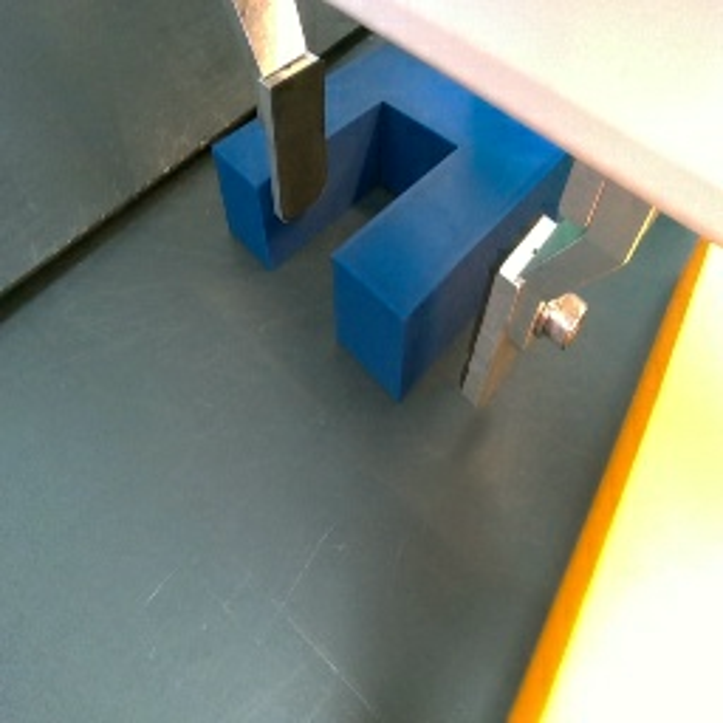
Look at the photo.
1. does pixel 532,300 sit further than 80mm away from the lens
yes
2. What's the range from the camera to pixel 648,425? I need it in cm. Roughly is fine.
Somewhere near 10cm.
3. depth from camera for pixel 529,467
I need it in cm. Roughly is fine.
Close to 13cm.
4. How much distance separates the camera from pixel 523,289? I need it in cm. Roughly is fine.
About 11cm.
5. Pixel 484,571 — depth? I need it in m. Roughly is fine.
The depth is 0.12m.
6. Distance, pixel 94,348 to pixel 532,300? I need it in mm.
Around 150mm.
